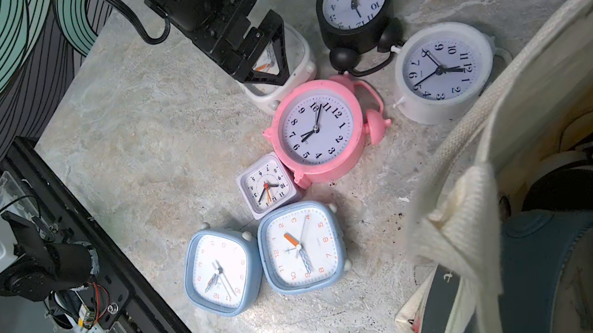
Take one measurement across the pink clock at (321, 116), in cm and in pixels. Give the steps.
Physical size ~ 10.9 cm
Edges: (300, 85), (355, 164)
Apparent size = sqrt((355 - 300)**2 + (164 - 85)**2) = 96 px
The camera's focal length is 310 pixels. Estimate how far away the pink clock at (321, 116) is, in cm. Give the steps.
Depth = focal length * physical size / apparent size = 310 * 10.9 / 96 = 35.2 cm
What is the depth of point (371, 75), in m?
0.375
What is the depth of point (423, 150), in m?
0.339
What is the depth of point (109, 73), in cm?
54.4
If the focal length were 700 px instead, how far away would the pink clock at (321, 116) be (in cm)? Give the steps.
Depth = focal length * physical size / apparent size = 700 * 10.9 / 96 = 79.5 cm
